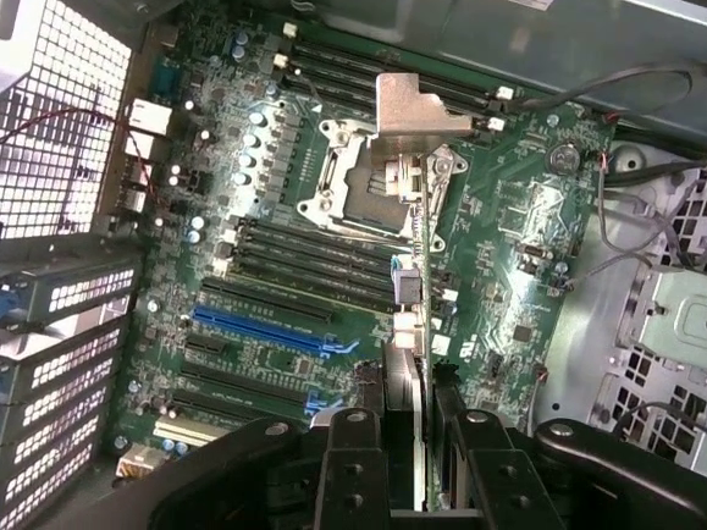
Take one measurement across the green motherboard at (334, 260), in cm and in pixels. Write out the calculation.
Real size ≈ 29.2 cm
Edges: (141, 216), (558, 313)
Apparent size = √((558 − 141)² + (313 − 216)²) = 428 px
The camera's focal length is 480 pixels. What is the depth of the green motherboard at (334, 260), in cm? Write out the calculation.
Depth = focal length × real size / apparent size = 480 × 29.2 / 428 = 32.7 cm
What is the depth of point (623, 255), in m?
0.275
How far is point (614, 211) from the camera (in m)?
0.343
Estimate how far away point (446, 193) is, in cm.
32.6
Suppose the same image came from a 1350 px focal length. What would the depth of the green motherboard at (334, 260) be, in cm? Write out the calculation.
Depth = focal length × real size / apparent size = 1350 × 29.2 / 428 = 92.1 cm
